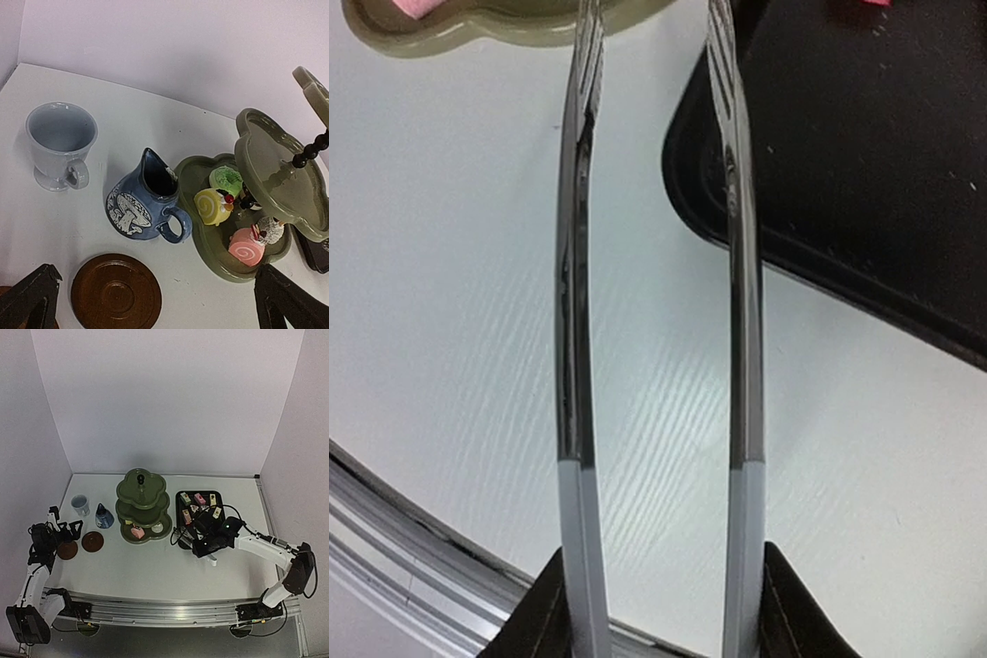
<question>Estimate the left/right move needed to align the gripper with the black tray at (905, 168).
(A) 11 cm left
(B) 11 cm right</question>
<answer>B</answer>
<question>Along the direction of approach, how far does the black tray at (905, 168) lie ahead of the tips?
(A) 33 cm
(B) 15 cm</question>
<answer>B</answer>
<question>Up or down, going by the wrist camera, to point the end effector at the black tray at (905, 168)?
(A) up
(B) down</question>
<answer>A</answer>
